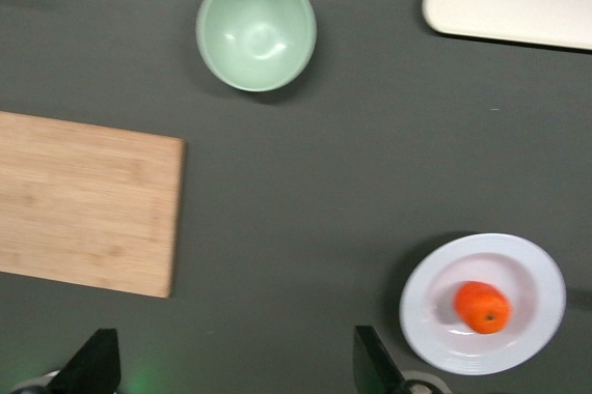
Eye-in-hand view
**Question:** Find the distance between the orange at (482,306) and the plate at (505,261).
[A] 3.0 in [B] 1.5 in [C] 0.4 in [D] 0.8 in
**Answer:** A

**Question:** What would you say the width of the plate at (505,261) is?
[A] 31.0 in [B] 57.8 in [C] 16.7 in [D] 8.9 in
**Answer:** D

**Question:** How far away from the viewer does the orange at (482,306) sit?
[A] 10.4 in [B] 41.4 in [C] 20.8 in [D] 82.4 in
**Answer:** C

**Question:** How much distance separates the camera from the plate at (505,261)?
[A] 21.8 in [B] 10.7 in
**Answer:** A

